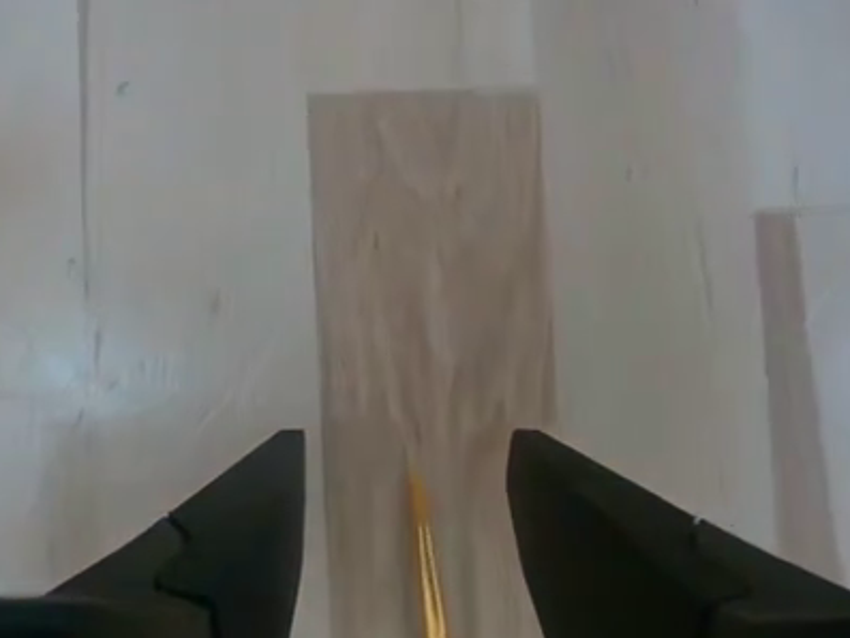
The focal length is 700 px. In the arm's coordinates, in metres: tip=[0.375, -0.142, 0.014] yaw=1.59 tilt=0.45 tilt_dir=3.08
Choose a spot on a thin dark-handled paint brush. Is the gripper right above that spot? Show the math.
Thin dark-handled paint brush: pixel (435, 628)
Going straight down, the gripper lands at: (406, 448)
Error right in the picture ≈ 0.005 m
Error up in the picture ≈ -0.034 m
Picture right, in the arm's axes = (cos(yaw), sin(yaw)) = (cos(1.59), sin(1.59)) = (-0.019, 1.000)
Picture up, in the arm's axes = (-sin(yaw), cos(yaw)) = (-1.000, -0.019)
Move = error right × picture right + error up × picture up = 0.005 × (-0.019, 1.000) + (-0.034) × (-1.000, -0.019) = (0.034, 0.006) m
New position = tip + move = (0.375, -0.142) + (0.034, 0.006) = (0.409, -0.136) m
Distance to move = √(0.034² + 0.006²) = 0.035 m
Lined up (within 0.02 m)? 0.035 ≥ 0.02, so no
